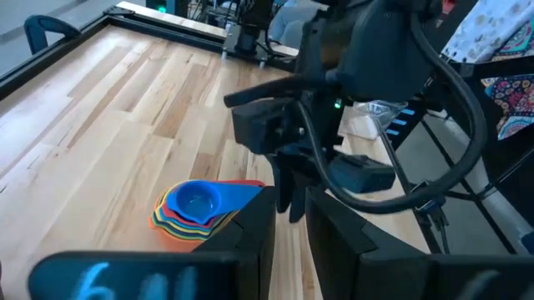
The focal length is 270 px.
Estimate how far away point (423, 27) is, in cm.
17.4
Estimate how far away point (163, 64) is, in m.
0.632
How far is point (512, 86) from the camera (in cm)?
222.9
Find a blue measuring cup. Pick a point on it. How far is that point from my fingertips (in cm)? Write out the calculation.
Where the fingertips would meet: at (293, 199), depth: about 11.0 cm
Blue measuring cup: at (203, 199), depth: about 32.8 cm
Forward = object depth - fingertip depth = 32.8 - 11.0 = 21.8 cm
Right of the fingertips: about -9.0 cm
Down from the fingertips: about 3.8 cm
Straight-line distance = sqrt(forward^2 + right^2 + down^2) = sqrt(21.8^2 + (-9.0)^2 + 3.8^2) = 23.9 cm
